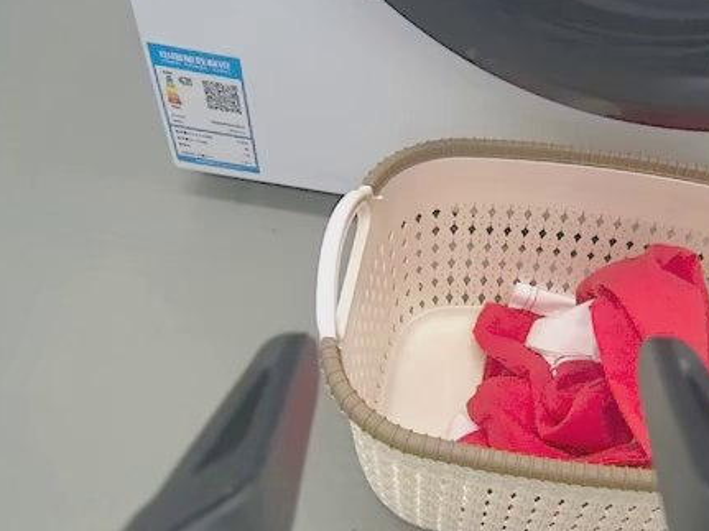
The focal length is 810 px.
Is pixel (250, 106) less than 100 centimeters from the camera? Yes
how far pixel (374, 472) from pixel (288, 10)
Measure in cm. Around 28.2 centimeters.
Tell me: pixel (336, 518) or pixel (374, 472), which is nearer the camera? That would be pixel (374, 472).
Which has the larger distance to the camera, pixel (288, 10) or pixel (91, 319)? Pixel (91, 319) is deeper.
